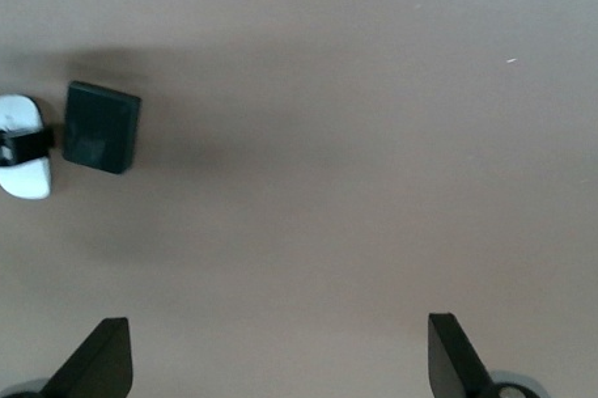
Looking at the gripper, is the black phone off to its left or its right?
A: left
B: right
A
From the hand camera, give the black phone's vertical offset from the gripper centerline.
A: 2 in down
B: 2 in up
B
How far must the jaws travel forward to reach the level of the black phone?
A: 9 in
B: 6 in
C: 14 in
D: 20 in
C
